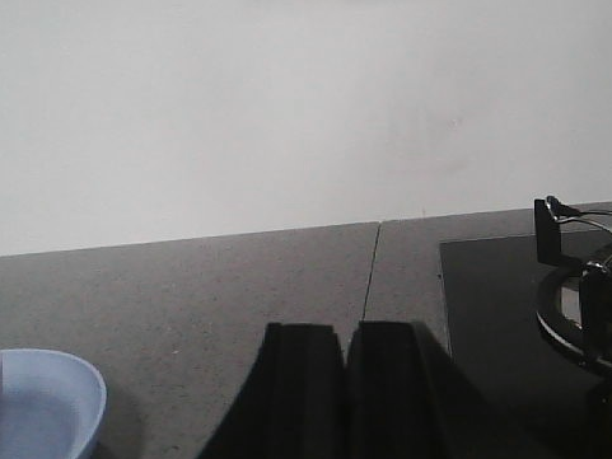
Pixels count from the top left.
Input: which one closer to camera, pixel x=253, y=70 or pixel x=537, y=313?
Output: pixel x=537, y=313
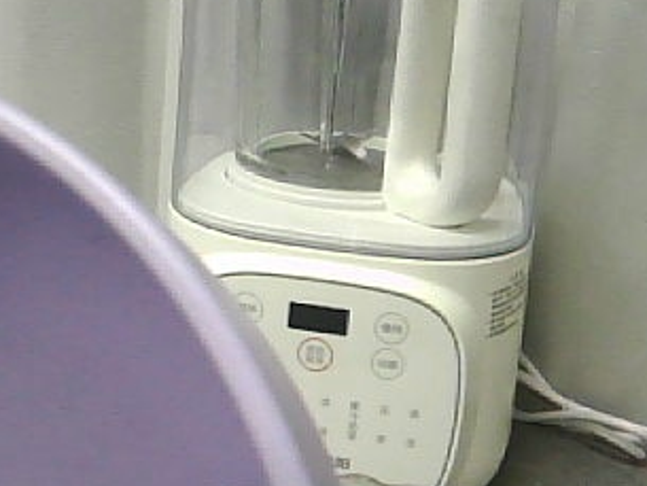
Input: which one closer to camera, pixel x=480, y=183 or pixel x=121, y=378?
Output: pixel x=121, y=378
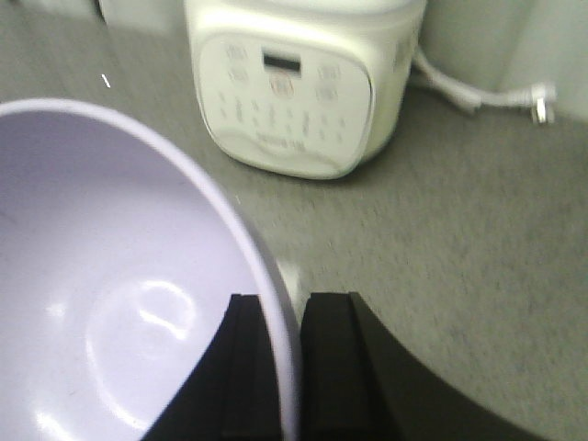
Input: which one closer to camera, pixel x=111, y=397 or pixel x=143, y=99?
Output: pixel x=111, y=397
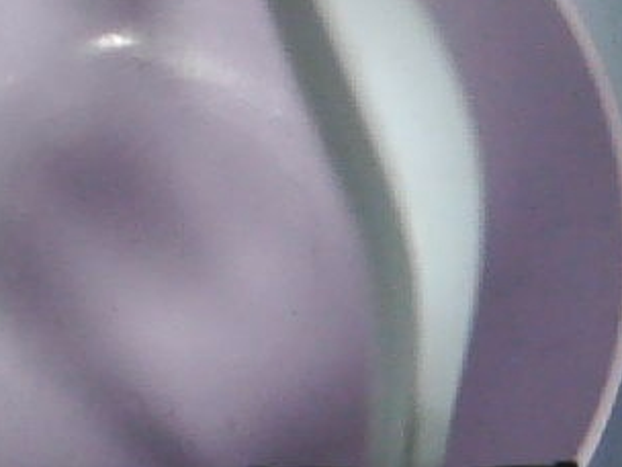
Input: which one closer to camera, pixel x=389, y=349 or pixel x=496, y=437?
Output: pixel x=389, y=349
